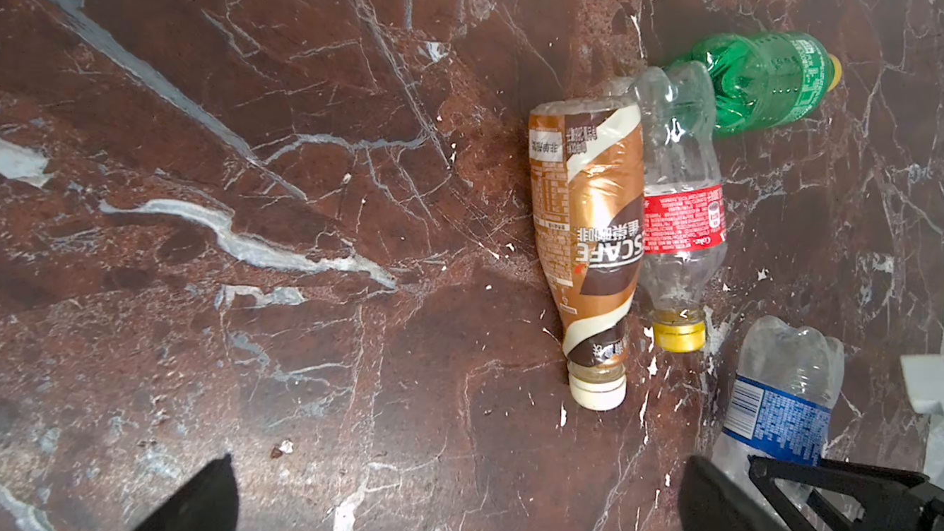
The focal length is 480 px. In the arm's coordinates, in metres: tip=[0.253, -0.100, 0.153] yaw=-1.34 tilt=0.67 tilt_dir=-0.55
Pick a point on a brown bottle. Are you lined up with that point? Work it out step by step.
Brown bottle: pixel (585, 234)
Spot straight below the gripper: (298, 333)
Error right in the picture ≈ 0.128 m
Error up in the picture ≈ 0.042 m
Picture right, in the arm's axes = (cos(yaw), sin(yaw)) = (cos(-1.34), sin(-1.34)) = (0.229, -0.973)
Picture up, in the arm's axes = (-sin(yaw), cos(yaw)) = (0.973, 0.229)
Move = error right · picture right + error up · picture up = 0.128 · (0.229, -0.973) + 0.042 · (0.973, 0.229) = (0.070, -0.115) m
New position = tip + move = (0.253, -0.100) + (0.070, -0.115) = (0.323, -0.215) m
Length of the move = √(0.070² + (-0.115)²) = 0.135 m
Lined up (within 0.02 m)? 0.135 ≥ 0.02, so no
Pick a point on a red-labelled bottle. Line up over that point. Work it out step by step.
Red-labelled bottle: pixel (680, 205)
Spot straight below the gripper: (298, 333)
Error right in the picture ≈ 0.192 m
Error up in the picture ≈ 0.055 m
Picture right, in the arm's axes = (cos(yaw), sin(yaw)) = (cos(-1.34), sin(-1.34)) = (0.229, -0.973)
Picture up, in the arm's axes = (-sin(yaw), cos(yaw)) = (0.973, 0.229)
Move = error right · picture right + error up · picture up = 0.192 · (0.229, -0.973) + 0.055 · (0.973, 0.229) = (0.097, -0.174) m
New position = tip + move = (0.253, -0.100) + (0.097, -0.174) = (0.350, -0.274) m
Length of the move = √(0.097² + (-0.174)²) = 0.199 m
Lined up already (within 0.02 m)? 0.199 ≥ 0.02, so no
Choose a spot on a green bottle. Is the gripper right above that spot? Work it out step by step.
Green bottle: pixel (758, 82)
Spot straight below the gripper: (298, 333)
Error right in the picture ≈ 0.256 m
Error up in the picture ≈ 0.125 m
Picture right, in the arm's axes = (cos(yaw), sin(yaw)) = (cos(-1.34), sin(-1.34)) = (0.229, -0.973)
Picture up, in the arm's axes = (-sin(yaw), cos(yaw)) = (0.973, 0.229)
Move = error right · picture right + error up · picture up = 0.256 · (0.229, -0.973) + 0.125 · (0.973, 0.229) = (0.180, -0.220) m
New position = tip + move = (0.253, -0.100) + (0.180, -0.220) = (0.433, -0.320) m
Length of the move = √(0.180² + (-0.220)²) = 0.284 m
Lined up (within 0.02 m)? 0.284 ≥ 0.02, so no
